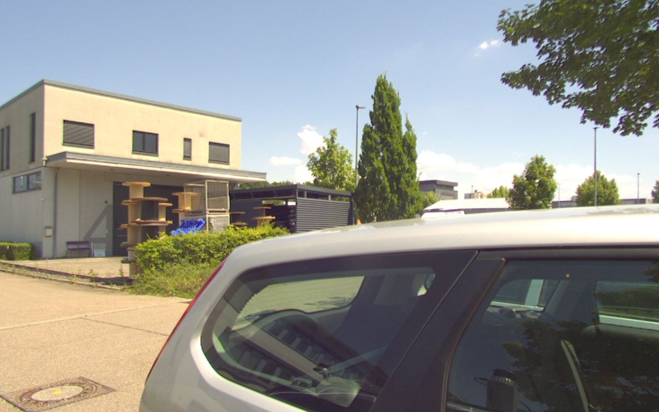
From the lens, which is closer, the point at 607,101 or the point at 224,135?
the point at 607,101

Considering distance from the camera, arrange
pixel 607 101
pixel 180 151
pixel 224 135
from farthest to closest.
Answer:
pixel 224 135 > pixel 180 151 > pixel 607 101

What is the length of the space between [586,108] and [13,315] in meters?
11.9

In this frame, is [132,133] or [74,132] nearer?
[74,132]

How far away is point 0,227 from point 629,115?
1359 inches

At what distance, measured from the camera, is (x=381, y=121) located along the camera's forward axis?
27.4 metres

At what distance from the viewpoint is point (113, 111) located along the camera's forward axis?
1146 inches

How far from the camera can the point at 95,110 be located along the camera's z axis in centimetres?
2845

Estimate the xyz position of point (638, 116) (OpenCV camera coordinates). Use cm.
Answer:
(612, -172, 1046)

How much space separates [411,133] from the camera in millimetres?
27059

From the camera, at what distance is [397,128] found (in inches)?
1079

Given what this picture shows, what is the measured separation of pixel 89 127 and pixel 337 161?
49.0 feet

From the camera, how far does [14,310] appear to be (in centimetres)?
995

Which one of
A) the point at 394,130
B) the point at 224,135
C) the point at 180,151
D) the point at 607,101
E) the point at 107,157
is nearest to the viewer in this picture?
the point at 607,101

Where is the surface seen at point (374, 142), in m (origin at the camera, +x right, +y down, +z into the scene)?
(2.35, -3.23, 27.14)

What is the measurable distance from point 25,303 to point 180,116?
22620 millimetres

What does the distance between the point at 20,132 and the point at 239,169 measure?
43.1ft

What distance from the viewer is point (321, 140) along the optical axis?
35.0m

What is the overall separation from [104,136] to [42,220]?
5561mm

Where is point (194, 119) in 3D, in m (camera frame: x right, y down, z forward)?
(-8.68, -5.35, 32.90)

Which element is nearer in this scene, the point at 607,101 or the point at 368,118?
the point at 607,101

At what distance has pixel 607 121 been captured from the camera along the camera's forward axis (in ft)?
35.5

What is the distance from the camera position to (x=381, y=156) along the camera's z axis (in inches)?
1084
